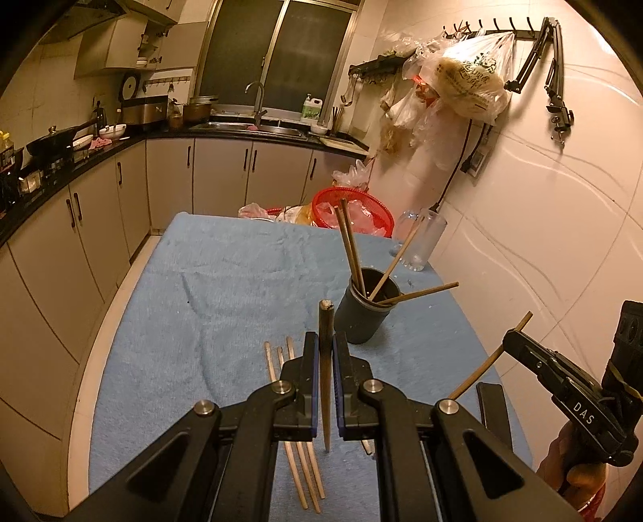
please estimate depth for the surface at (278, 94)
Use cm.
Approximately 156 cm.
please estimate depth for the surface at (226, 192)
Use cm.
Approximately 143 cm.
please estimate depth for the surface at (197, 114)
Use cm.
Approximately 130 cm.
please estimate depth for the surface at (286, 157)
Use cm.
Approximately 135 cm.
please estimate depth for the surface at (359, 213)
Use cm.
Approximately 87 cm.
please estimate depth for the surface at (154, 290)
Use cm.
Approximately 35 cm.
